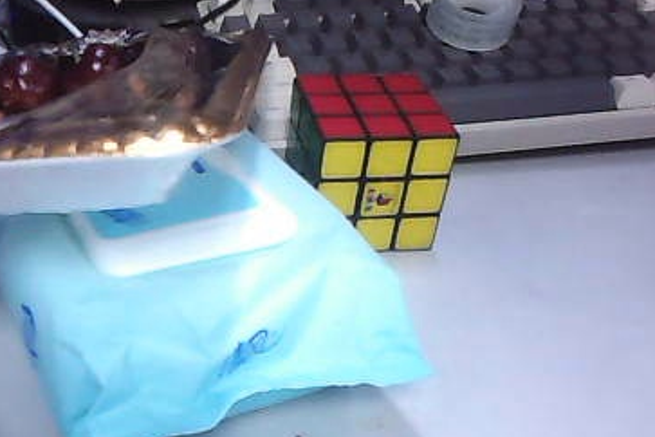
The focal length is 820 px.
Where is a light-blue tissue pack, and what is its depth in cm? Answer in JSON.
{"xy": [145, 360], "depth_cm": 24.0}
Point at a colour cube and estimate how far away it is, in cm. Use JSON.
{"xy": [374, 143], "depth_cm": 31.7}
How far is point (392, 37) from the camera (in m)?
0.437
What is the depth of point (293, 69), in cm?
39.6
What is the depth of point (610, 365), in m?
0.298
